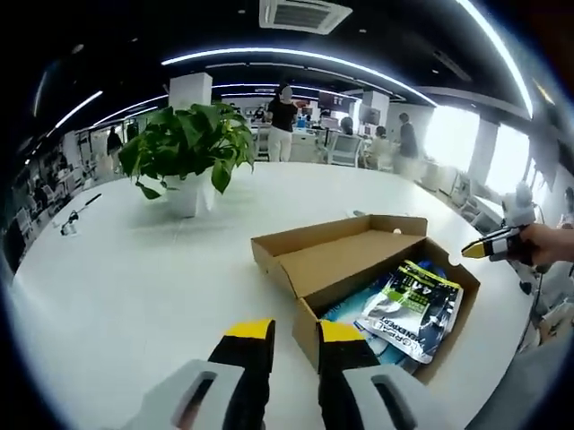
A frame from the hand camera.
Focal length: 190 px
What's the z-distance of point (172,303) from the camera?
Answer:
About 24.0 cm from the camera.
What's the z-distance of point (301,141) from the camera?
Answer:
About 274.3 cm from the camera.
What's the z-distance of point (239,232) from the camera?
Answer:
About 41.5 cm from the camera.
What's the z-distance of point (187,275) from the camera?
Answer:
About 29.3 cm from the camera.
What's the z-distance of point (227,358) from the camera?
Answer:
About 6.3 cm from the camera.
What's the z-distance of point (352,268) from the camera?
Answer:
About 23.3 cm from the camera.
